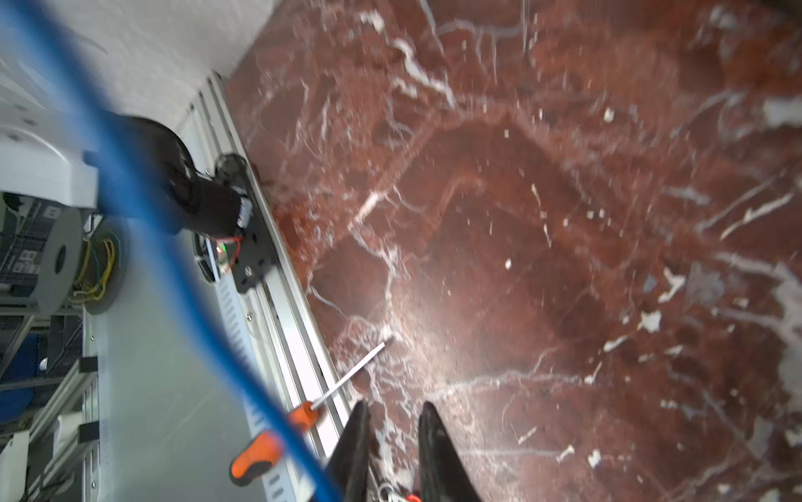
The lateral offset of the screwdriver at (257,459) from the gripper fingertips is 12 cm left.
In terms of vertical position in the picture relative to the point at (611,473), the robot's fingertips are further up.
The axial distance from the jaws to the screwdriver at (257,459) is 9 cm.
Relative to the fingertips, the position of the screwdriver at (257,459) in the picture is lower.
